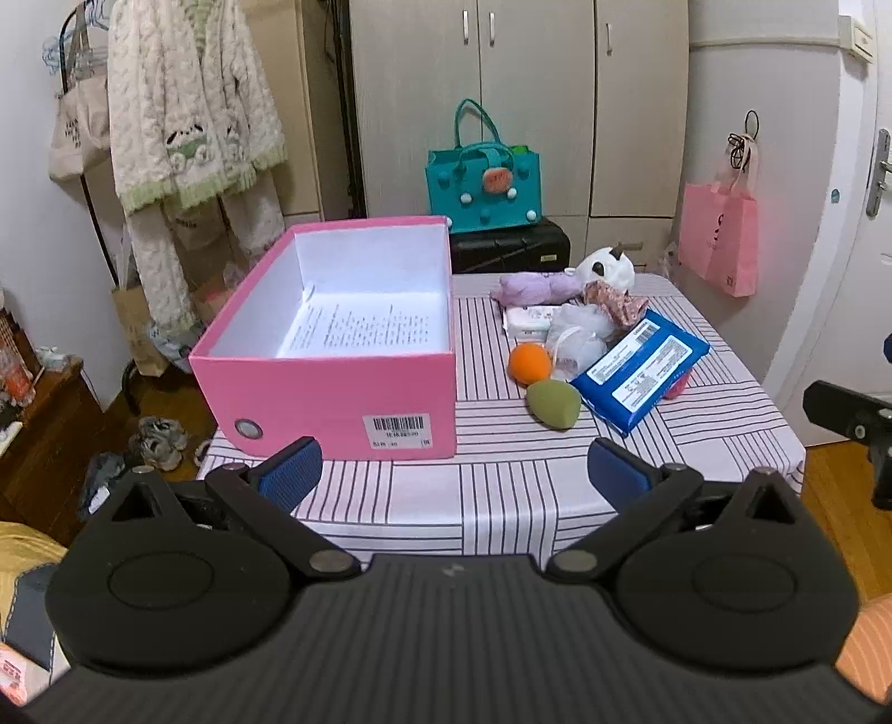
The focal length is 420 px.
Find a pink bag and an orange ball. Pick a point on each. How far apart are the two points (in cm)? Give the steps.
Pink bag: pixel (722, 240), depth ≈ 92.3 cm
Orange ball: pixel (530, 363), depth ≈ 38.5 cm
Difference in the image plane ≈ 72.3 cm
Depth difference = 92.3 - 38.5 = 53.8 cm
Total distance = √(difference in the image plane² + depth difference²) = √(72.3² + 53.8²) = 90.1 cm
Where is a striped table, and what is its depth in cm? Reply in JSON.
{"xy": [502, 490], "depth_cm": 30.5}
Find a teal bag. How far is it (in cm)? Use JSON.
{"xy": [483, 187], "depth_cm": 100.8}
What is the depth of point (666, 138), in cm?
110.2
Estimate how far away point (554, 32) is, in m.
0.907
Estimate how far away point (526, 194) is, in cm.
102.9
